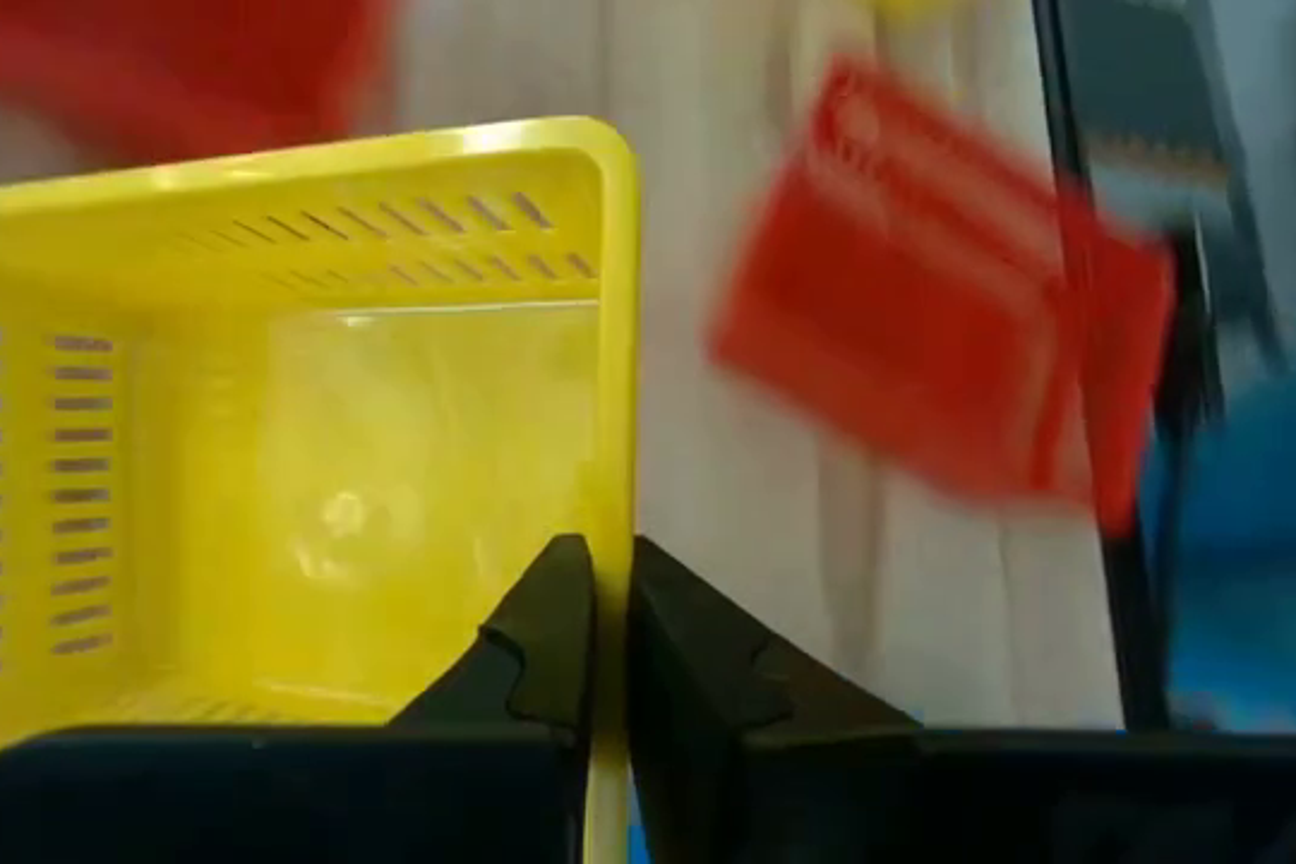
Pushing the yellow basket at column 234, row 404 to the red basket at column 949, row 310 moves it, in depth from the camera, farther
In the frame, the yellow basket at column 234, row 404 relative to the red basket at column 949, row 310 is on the left.
